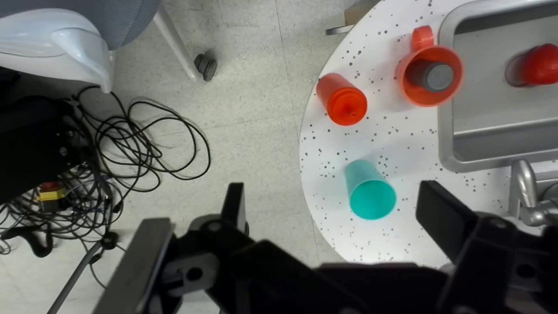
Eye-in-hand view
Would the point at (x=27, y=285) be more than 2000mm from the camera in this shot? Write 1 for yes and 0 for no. 0
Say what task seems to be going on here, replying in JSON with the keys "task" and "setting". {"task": "probably picking up or moving items on the counter", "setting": "speckled countertop beside a sink"}
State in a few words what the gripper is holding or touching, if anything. Nothing, as far as can be seen.
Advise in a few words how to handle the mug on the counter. Keep it upright; something is inside.
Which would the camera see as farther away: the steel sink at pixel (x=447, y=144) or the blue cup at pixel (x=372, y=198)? The steel sink
